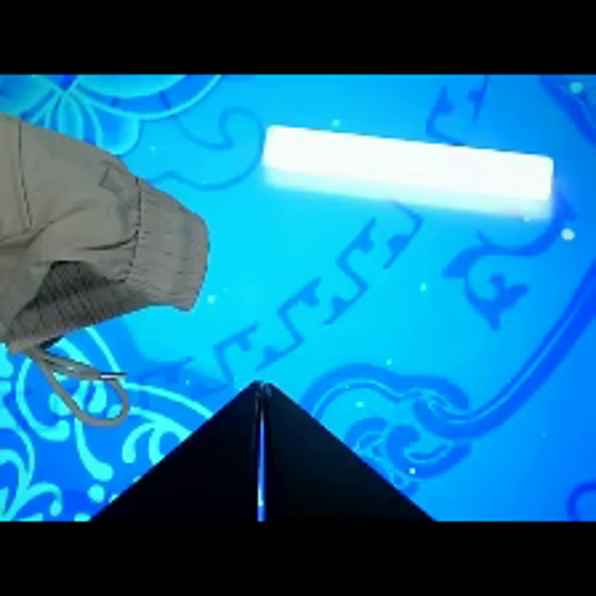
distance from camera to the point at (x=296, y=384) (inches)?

17.6 in.

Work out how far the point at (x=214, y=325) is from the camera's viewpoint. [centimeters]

45.5 cm.

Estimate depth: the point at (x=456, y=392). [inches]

17.2 in.

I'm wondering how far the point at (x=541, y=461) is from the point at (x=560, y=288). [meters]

0.124 m.

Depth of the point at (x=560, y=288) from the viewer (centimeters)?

43.8 cm.

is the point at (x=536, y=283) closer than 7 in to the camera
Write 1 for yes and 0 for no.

0

